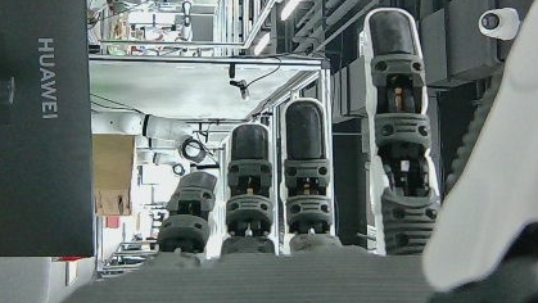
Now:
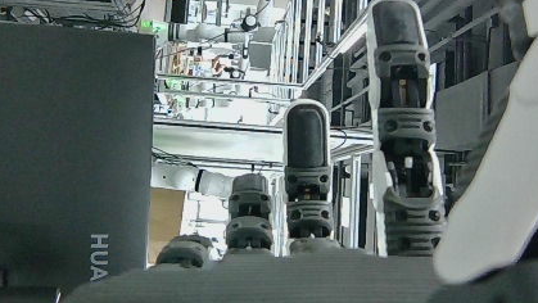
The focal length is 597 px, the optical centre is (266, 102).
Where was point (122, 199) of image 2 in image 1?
[63, 6]
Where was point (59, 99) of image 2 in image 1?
out of view
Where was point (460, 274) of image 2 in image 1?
on the gripper
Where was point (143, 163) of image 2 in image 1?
out of view
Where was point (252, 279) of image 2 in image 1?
on the gripper
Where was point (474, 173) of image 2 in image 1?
on the gripper
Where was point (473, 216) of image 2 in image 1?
on the gripper
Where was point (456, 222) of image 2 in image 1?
on the gripper
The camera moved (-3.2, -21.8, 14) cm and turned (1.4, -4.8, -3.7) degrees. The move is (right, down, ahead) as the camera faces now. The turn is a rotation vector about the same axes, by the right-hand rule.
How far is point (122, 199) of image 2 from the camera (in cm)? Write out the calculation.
In image 1: (63, 6)
Lens distortion: small
Corrected for the turn = (63, 6) rotated by (-1.4, 4.8, 3.7) degrees = (124, 12)
Shift in y = 12 − 199 = -187 px
Pixels from centre = 12 − 102 = -90 px
Depth = (focal length × move down − pixels from centre × move ahead) / shift = (597 × (-21.8) − (-90) × 14) / (-187) = (-13014.6 − (-1260)) / (-187) = -11754.6 / (-187) = 62.9 cm
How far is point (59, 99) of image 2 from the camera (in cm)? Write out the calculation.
In image 1: out of view, so can't triangulate
Depth by eye ≈ 60.1 cm
